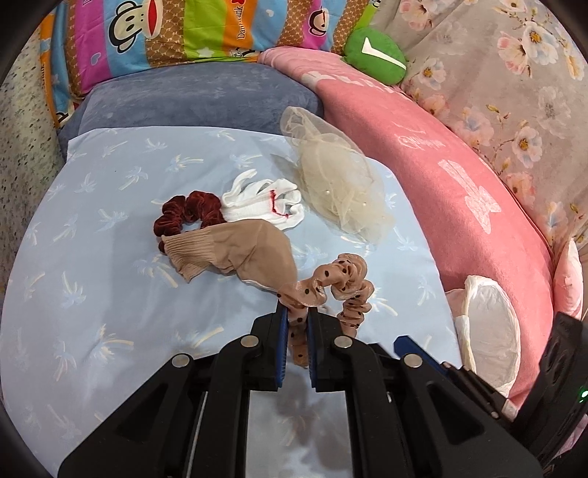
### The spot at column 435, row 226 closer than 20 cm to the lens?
nope

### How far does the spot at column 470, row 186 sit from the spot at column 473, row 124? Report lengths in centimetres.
about 56.9 cm

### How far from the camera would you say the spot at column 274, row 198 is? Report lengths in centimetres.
about 27.0 cm

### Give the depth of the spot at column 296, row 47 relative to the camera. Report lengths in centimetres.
about 73.2 cm

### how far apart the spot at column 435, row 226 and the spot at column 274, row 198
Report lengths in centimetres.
about 38.0 cm

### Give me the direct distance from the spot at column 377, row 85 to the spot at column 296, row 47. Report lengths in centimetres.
about 40.0 cm

